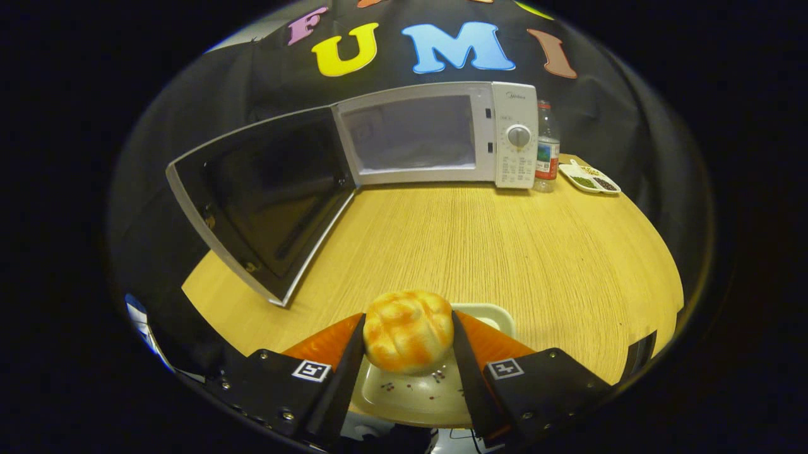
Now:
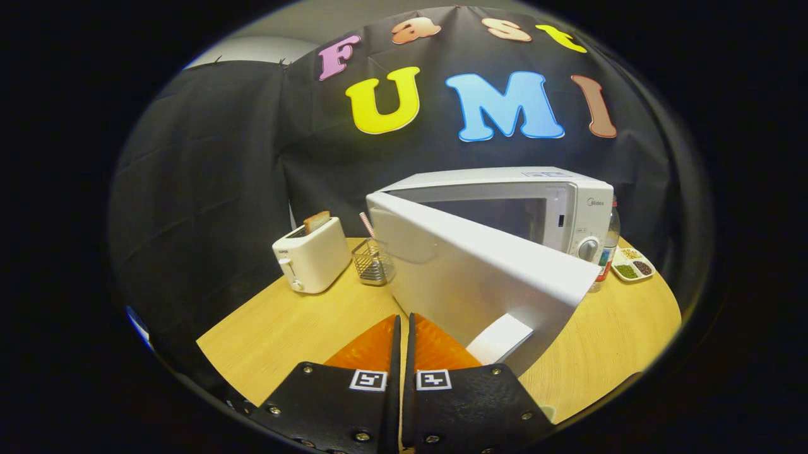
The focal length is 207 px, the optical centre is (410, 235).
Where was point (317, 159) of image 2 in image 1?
[287, 105]
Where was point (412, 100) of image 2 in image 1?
[370, 47]
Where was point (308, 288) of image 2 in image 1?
hidden
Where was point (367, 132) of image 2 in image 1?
[330, 76]
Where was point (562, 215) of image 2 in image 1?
[488, 109]
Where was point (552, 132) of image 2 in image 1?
[503, 66]
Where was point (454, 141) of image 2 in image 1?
[409, 75]
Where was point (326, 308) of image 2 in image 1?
hidden
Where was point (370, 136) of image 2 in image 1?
[333, 79]
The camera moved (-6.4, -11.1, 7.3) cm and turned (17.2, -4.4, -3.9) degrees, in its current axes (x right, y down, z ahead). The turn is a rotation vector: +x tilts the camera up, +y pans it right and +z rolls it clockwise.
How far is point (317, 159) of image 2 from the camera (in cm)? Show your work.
Same point in image 1: (287, 105)
Lens distortion: too large to triangulate
Depth: about 77.2 cm
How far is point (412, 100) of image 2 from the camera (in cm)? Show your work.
Same point in image 1: (370, 47)
Lens distortion: too large to triangulate
Depth: about 58.0 cm
